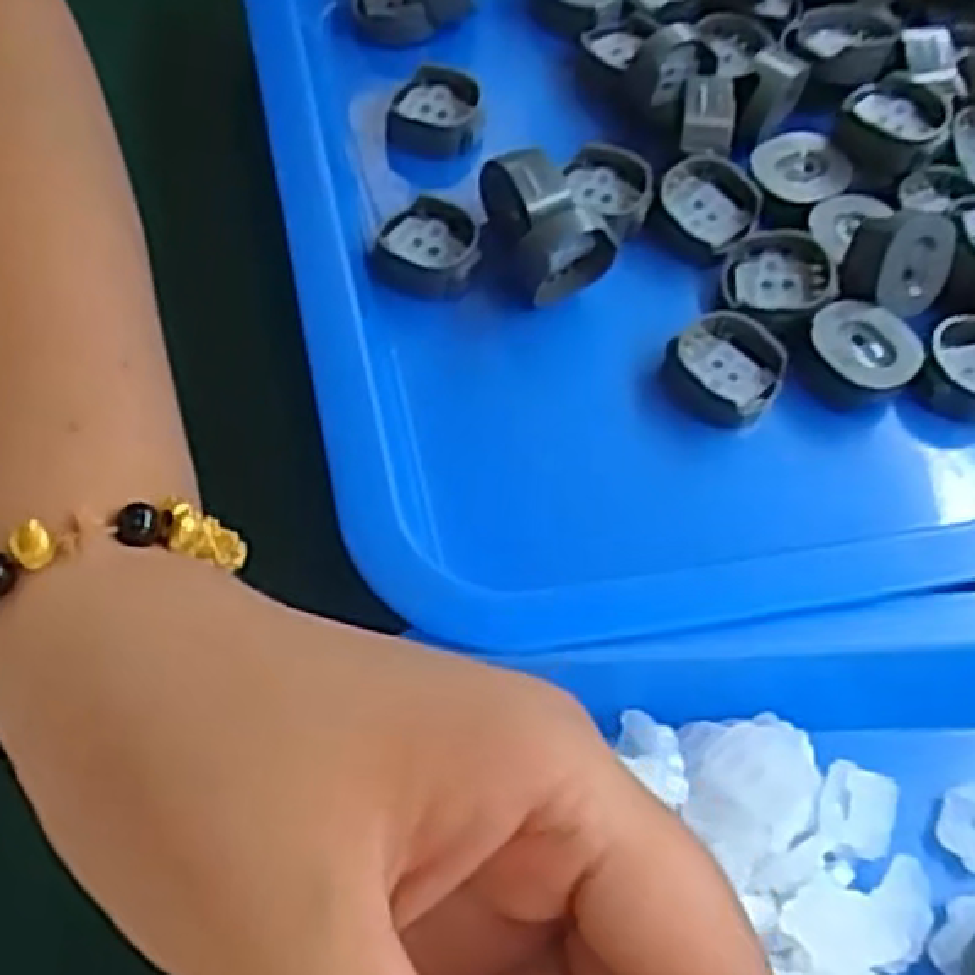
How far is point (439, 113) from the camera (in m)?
0.356
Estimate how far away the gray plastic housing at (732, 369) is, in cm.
32.0
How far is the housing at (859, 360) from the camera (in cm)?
31.9
